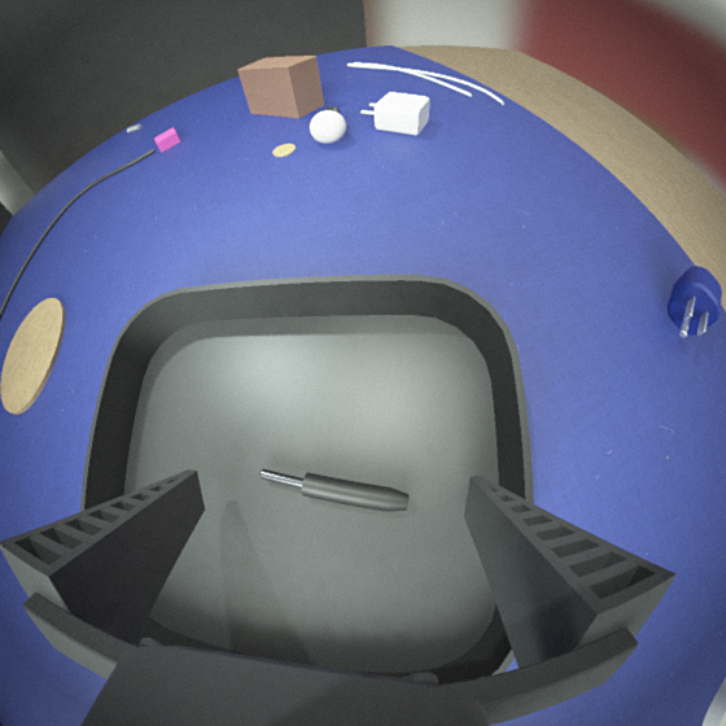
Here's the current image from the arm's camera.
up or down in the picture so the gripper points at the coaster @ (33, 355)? Up.
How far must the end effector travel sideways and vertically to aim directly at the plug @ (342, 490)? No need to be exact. Right: 4 mm, up: 2 mm.
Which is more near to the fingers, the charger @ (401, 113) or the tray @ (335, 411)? The tray.
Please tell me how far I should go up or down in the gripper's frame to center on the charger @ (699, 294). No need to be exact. Up: 83 mm.
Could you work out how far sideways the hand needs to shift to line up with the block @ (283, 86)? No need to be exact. Left: 59 mm.
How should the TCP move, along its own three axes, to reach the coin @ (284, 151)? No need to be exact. Left: 49 mm, up: 195 mm, forward: 142 mm.
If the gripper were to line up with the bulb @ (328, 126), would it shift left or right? Left.
